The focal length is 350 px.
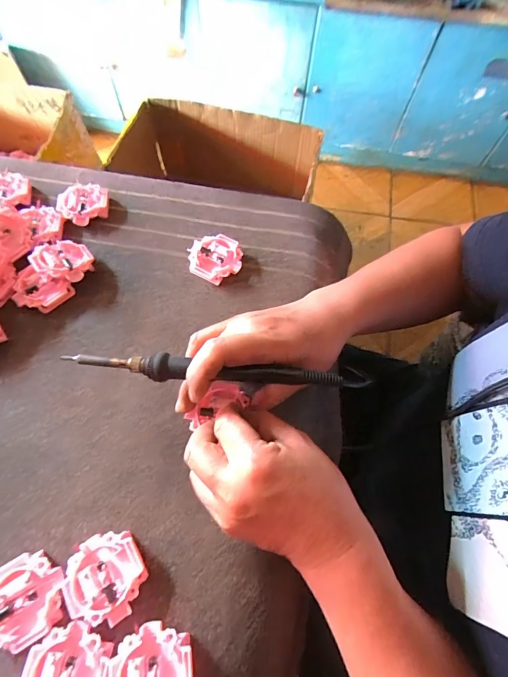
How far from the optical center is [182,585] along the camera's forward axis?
9.95 inches

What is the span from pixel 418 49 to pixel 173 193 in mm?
1067

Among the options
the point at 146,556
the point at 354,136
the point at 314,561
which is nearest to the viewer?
the point at 314,561

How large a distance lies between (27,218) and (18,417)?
0.211 m

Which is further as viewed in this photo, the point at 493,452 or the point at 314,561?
the point at 493,452

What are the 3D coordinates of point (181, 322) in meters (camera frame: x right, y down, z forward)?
(-0.072, -0.016, 0.344)

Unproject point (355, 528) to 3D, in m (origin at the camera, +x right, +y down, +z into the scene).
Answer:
(0.064, 0.120, 0.221)

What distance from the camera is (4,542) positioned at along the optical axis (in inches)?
10.46

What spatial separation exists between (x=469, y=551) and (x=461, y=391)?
0.124m

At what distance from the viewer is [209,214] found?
0.400 metres

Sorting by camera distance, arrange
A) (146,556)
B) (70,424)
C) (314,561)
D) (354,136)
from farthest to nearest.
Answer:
(354,136) → (70,424) → (146,556) → (314,561)

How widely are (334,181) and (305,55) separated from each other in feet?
1.338

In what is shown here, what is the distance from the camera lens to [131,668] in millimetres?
223

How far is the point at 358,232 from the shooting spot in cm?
123.6

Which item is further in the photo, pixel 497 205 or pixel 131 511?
pixel 497 205

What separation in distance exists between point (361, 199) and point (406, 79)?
1.200 feet

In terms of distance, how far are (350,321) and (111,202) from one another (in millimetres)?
303

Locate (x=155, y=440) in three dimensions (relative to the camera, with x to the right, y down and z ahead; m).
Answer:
(-0.084, 0.086, 0.296)

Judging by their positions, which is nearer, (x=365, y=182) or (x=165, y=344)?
(x=165, y=344)

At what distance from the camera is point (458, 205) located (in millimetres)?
1333

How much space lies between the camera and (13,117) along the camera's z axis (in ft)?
2.702

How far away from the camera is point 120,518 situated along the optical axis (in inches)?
10.67

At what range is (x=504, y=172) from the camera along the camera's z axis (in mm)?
1257
